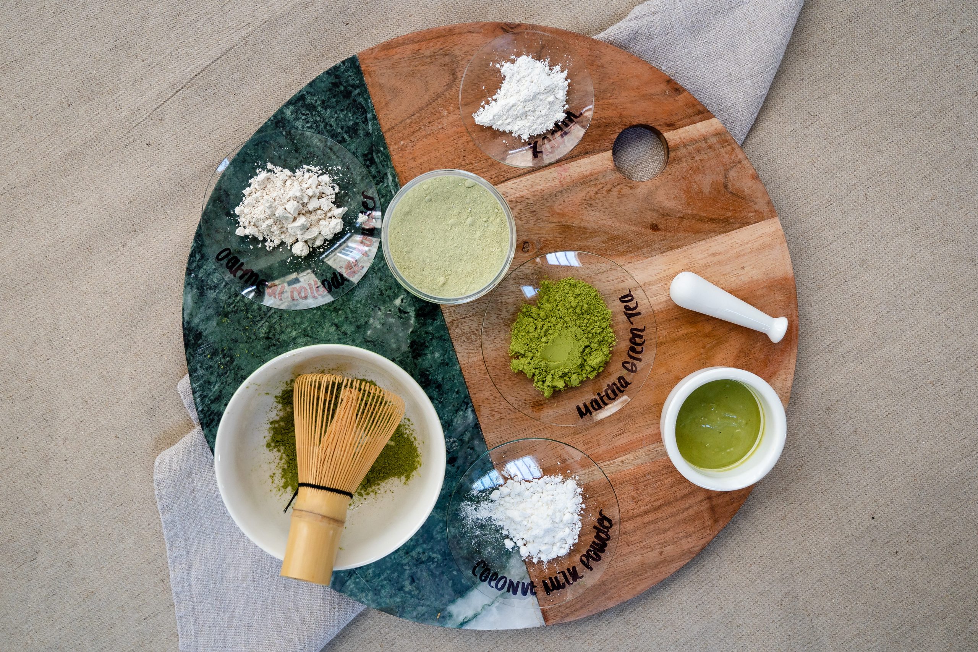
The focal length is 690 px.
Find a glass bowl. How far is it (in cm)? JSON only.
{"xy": [281, 261], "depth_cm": 35.3}
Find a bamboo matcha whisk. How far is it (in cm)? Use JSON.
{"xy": [332, 463], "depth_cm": 31.6}
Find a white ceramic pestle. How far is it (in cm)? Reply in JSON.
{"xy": [723, 305], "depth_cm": 34.8}
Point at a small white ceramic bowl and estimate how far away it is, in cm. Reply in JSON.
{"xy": [257, 461], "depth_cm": 34.6}
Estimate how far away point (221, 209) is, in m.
0.35
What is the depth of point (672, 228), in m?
0.36
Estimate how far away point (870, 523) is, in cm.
41.2
